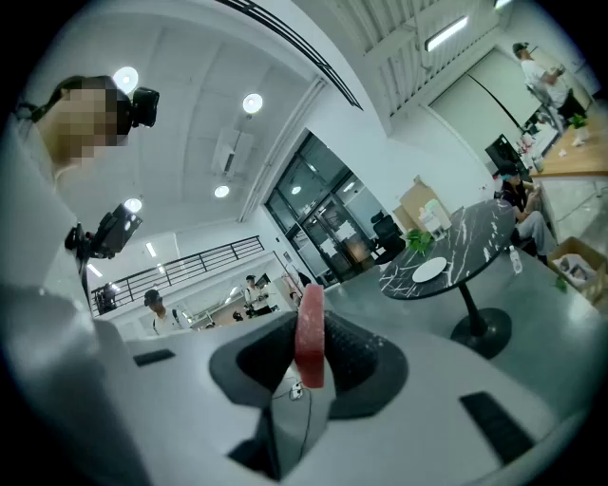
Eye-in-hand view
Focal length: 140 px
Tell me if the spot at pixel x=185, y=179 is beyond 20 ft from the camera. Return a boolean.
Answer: False
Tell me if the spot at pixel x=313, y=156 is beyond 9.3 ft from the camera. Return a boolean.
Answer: True
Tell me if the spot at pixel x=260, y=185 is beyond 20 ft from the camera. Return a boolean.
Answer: False
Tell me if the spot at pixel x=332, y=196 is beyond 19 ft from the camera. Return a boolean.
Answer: False
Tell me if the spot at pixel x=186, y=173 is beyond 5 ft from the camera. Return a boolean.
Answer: True
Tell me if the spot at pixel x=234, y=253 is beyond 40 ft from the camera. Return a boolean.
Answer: False
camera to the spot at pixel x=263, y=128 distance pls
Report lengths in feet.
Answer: 11.7 ft
